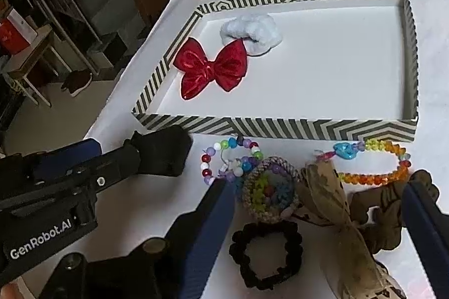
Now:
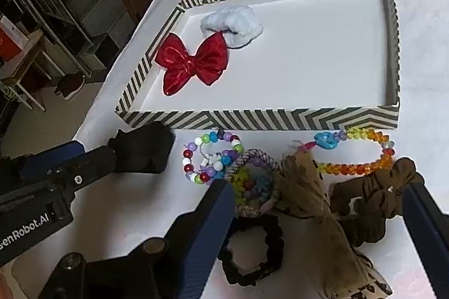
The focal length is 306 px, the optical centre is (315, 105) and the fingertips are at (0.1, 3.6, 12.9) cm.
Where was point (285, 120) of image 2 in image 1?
[306, 130]
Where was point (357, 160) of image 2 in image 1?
[375, 171]
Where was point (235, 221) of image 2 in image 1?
[253, 226]
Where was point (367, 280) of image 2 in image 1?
[384, 285]
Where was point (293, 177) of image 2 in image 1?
[315, 186]
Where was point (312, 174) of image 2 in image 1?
[333, 184]
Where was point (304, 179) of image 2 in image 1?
[325, 188]
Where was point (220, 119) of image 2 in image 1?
[241, 126]
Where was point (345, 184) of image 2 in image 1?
[363, 194]
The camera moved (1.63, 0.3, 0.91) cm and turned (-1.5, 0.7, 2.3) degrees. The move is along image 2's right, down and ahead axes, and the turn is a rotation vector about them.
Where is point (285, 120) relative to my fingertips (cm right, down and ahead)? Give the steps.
Match in image 1: (306, 130)
Lens distortion: small
Corrected for the turn = (306, 130) rotated by (1.5, -0.7, -2.3) degrees = (303, 122)
Parallax in x = 303 - 285 = 18 px
Pixels from centre = 303 - 315 = -12 px
Depth = (focal length * move right - pixels from centre * move ahead) / parallax = (306 * 1.63 - (-12) * 0.91) / 18 = (498.78 - (-10.92)) / 18 = 509.7 / 18 = 28.3 cm
Right of the camera = (x - centre x) * depth / focal length = (285 - 315) * 28.3 / 306 = -2.8 cm
Down from the camera = (y - centre y) * depth / focal length = (120 - 105) * 28.3 / 306 = 1.4 cm
Offset = (right, down, depth) - fingertips = (-2.8, 1.4, 28.3) - (0.1, 3.6, 12.9) = (-2.9, -2.2, 15.4) cm
If I closed now, would that point be between the fingertips? no
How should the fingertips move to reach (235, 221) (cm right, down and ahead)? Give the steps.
Match in image 1: (253, 226)
Lens distortion: too large to triangulate
Depth ≈ 23.7 cm
Right of the camera ≈ -6.7 cm
Down from the camera ≈ 9.7 cm
Offset = (right, down, depth) - fingertips = (-6.7, 9.7, 23.7) - (0.1, 3.6, 12.9) = (-6.8, 6.1, 10.8) cm
If I closed now, would that point be between the fingertips? no
